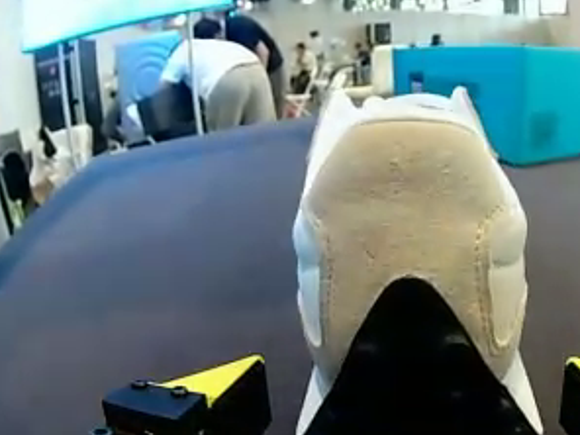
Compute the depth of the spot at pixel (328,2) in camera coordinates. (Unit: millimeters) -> 6171 mm
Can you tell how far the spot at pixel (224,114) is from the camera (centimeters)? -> 256.1 cm
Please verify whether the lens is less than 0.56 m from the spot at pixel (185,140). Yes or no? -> no
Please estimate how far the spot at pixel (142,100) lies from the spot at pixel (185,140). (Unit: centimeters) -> 186.3 cm
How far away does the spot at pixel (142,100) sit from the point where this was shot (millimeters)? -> 2490 mm
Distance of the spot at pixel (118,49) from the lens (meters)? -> 2.926 m
